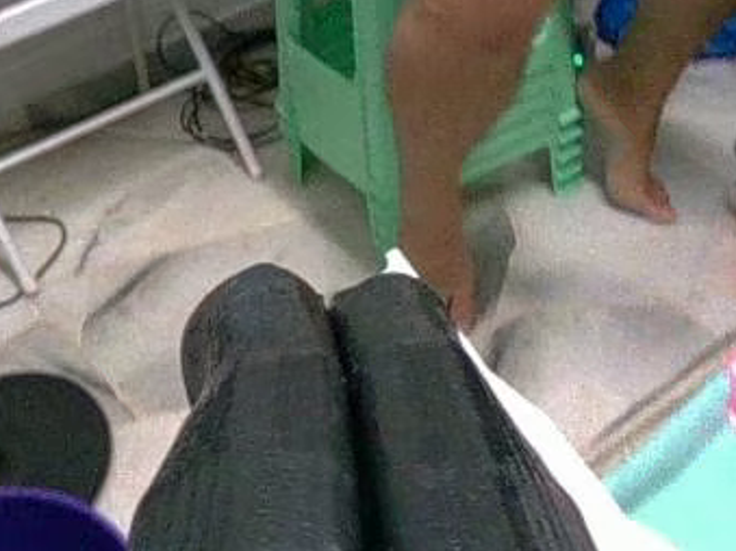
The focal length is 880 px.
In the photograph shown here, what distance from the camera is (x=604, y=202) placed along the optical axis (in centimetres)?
126.9

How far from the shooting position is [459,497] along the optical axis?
62mm

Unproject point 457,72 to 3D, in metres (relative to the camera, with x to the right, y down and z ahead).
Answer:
(0.079, -0.185, 0.830)

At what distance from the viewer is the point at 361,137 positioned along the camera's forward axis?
1140 millimetres

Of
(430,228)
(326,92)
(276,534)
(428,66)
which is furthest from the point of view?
(326,92)

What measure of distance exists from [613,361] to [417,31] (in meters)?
0.471

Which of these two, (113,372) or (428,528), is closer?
(428,528)

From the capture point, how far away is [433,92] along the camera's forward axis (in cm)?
85.6

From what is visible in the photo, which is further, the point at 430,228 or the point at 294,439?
the point at 430,228

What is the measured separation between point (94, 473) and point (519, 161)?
0.760 metres

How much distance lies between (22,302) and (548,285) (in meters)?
0.718

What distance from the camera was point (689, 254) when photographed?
118.3 centimetres

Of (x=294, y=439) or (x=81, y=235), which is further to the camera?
(x=81, y=235)

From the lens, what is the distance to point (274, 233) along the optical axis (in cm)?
127.6

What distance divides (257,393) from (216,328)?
0.015 m

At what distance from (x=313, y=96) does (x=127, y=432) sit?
0.512m

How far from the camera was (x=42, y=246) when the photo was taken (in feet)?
4.277

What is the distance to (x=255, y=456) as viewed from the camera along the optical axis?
0.062m

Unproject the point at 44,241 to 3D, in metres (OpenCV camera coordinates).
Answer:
(-0.498, -0.050, 1.312)

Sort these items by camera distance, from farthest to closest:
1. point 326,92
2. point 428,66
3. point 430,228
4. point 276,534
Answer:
point 326,92, point 430,228, point 428,66, point 276,534

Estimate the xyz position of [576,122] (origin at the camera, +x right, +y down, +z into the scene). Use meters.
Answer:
(0.271, -0.200, 1.214)

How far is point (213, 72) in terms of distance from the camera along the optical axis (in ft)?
4.385

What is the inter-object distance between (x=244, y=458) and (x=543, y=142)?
1.195m
